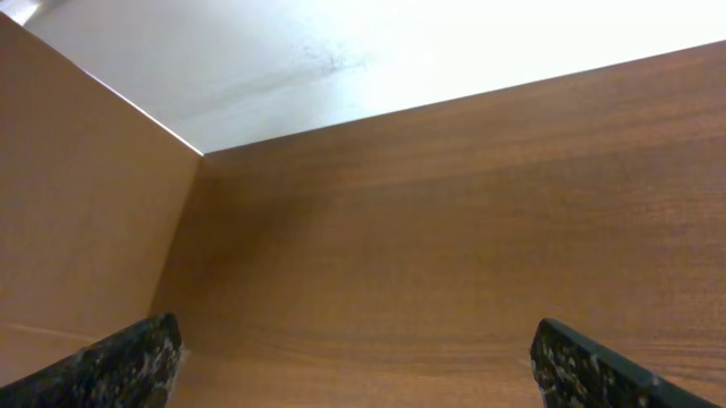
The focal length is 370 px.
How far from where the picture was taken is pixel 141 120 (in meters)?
0.729

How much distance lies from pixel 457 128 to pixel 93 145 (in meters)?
0.628

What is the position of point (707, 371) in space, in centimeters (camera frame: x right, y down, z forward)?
(32.4, 15.7, 34.5)

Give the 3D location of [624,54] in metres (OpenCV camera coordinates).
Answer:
(0.372, -0.214, 0.519)

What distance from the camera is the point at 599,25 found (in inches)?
19.02

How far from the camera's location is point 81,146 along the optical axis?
2.037 feet

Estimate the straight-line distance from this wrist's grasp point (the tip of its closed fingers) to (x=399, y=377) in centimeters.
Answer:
40.3

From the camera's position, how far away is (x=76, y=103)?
62.6cm

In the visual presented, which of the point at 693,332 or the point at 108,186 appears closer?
the point at 693,332

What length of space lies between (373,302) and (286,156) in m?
0.357

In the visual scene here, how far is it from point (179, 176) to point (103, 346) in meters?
0.805

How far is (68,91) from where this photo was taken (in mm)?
616

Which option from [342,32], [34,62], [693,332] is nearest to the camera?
[693,332]

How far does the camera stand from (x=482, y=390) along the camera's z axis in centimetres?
41.0

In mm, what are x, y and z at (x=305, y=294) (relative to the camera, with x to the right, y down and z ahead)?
(-89, 137, 565)

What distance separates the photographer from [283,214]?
661 mm

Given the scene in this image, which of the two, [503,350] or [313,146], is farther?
[313,146]

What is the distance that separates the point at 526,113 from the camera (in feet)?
1.817

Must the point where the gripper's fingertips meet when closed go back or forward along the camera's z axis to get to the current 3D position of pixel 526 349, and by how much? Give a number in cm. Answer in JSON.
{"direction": "forward", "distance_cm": 31.7}

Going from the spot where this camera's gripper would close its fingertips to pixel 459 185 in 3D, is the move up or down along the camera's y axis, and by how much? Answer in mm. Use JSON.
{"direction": "up", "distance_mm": 63}

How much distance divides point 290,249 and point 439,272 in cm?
25.5

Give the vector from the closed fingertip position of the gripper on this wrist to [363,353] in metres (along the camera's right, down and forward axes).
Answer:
(0.001, 0.162, 0.391)

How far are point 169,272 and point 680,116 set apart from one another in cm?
85.4

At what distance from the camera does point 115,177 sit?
2.187 ft

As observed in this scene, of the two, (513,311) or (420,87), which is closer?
(513,311)

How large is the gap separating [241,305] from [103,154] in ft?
1.216

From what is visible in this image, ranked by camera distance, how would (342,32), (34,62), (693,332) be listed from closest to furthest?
(693,332), (342,32), (34,62)
